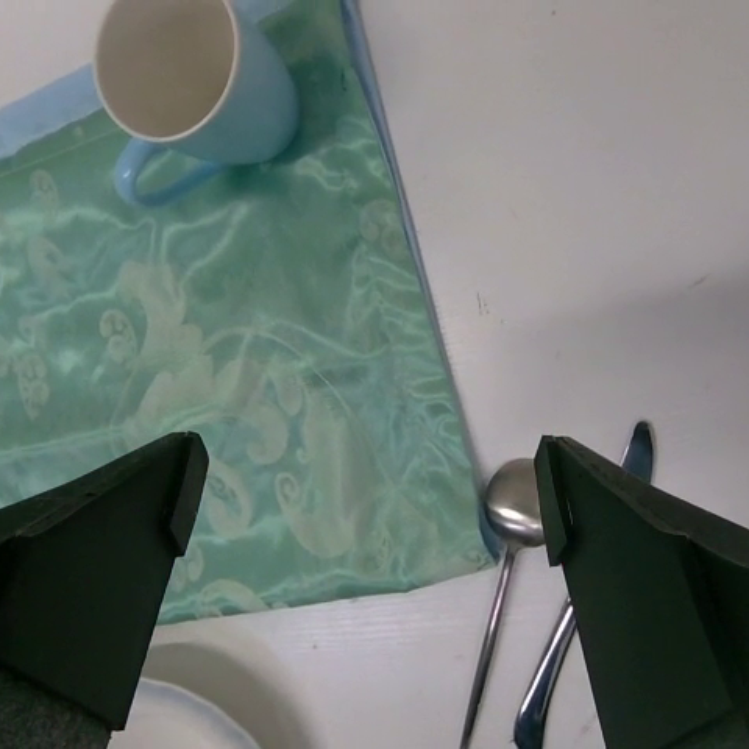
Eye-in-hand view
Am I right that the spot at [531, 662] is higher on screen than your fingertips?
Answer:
no
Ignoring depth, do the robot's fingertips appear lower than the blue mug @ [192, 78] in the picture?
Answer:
yes
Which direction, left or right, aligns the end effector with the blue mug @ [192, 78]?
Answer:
left
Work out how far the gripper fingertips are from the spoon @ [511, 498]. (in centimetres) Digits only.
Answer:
23.9
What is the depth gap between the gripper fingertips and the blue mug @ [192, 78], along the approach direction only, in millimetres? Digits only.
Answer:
270
